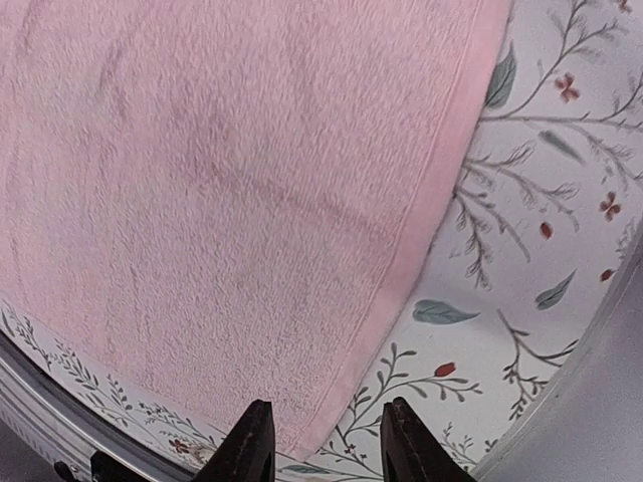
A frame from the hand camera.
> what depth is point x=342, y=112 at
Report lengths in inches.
Roughly 5.4 inches.
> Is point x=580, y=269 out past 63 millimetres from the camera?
Yes.
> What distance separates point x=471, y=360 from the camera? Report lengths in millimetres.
Roughly 154 millimetres.
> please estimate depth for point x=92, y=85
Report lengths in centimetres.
Roughly 14.8 centimetres.
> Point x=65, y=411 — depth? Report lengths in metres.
Roughly 0.214 metres.
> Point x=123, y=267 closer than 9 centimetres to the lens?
No.
